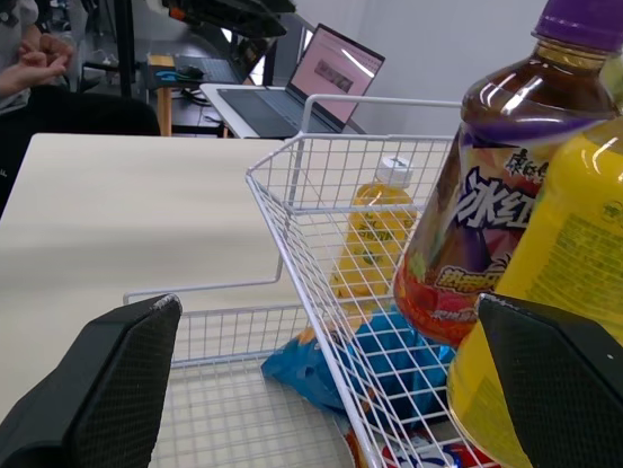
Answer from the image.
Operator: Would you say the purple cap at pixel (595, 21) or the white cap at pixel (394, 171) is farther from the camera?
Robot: the white cap
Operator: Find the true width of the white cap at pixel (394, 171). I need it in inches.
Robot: roughly 1.1 inches
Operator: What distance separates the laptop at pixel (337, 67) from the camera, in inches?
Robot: roughly 45.5 inches
